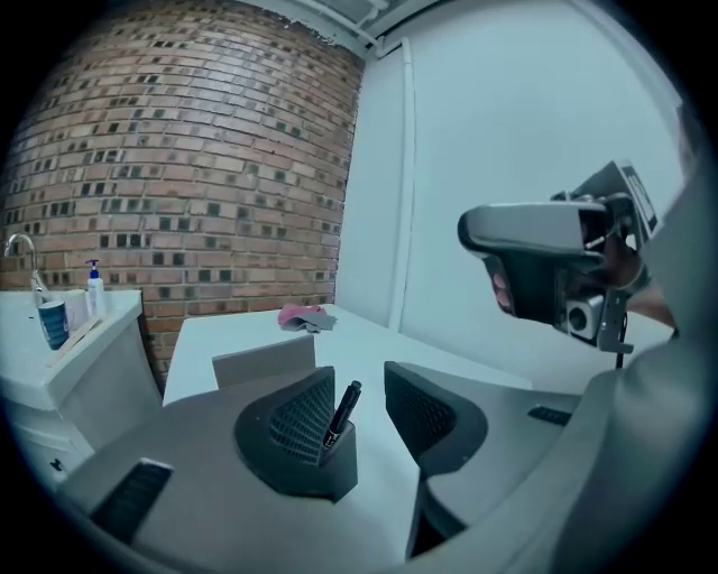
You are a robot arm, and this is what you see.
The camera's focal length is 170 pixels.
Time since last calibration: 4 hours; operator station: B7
Question: Depth ordering question: the grey block seen at <264, 361> in front of pixel <364, 312> relative to the camera?
Answer: yes

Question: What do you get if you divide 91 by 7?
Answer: 13

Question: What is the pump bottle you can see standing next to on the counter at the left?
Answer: The sink, with cups nearby

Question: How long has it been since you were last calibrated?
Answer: It has been 4 hours since my last calibration.

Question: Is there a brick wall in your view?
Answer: Yes, there is.

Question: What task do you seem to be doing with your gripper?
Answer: Handling a black marker at its dark holder

